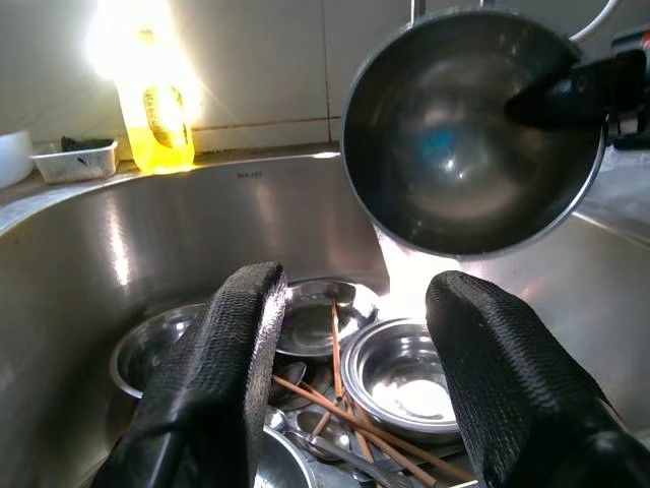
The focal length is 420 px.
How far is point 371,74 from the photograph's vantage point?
0.242 metres

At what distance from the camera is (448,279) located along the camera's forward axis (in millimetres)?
97

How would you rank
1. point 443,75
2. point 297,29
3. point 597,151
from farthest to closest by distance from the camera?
point 297,29 > point 443,75 > point 597,151

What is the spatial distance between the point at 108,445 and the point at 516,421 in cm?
41.5

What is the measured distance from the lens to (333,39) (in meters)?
0.540

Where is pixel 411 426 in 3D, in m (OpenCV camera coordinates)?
(0.070, 0.161, 0.357)

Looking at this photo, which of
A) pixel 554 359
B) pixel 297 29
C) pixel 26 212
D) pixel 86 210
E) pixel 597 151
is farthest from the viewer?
pixel 297 29

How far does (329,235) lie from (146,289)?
0.242 m

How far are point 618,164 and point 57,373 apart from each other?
1.636 ft

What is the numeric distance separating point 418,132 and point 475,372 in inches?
8.59

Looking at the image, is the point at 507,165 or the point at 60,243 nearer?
the point at 507,165

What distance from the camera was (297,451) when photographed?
1.108 ft

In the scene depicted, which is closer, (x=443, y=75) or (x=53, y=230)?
(x=443, y=75)

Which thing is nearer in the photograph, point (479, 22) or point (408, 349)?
point (479, 22)

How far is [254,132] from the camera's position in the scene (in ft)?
1.859

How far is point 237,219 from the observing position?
539 mm

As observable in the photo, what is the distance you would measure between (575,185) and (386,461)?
268 millimetres

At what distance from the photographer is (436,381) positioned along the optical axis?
42.1cm

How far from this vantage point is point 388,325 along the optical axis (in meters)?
0.462

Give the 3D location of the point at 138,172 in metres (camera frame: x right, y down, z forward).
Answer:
(-0.232, -0.084, 0.496)

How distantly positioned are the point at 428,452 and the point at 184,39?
53.1 cm

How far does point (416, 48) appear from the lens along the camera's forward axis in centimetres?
23.7

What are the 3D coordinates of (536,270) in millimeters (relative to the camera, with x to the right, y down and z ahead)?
(179, 26, 359)
